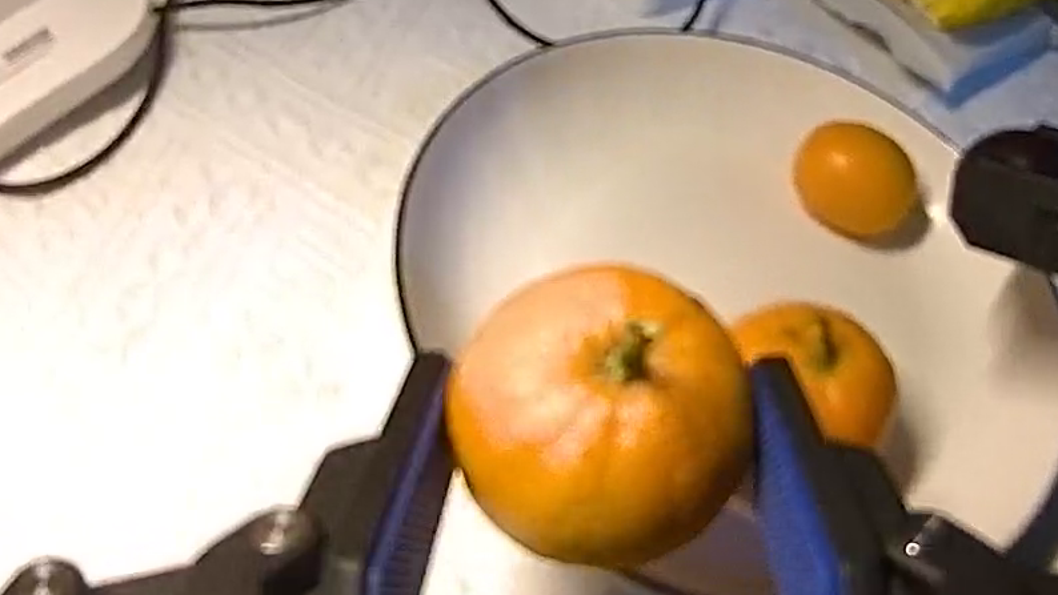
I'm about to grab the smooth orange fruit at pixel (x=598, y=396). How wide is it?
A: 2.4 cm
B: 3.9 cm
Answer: B: 3.9 cm
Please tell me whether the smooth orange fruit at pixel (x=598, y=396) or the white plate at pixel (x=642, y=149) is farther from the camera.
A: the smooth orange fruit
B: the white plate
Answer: B: the white plate
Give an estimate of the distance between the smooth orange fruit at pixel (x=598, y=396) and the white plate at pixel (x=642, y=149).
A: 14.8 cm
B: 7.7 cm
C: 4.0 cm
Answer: A: 14.8 cm
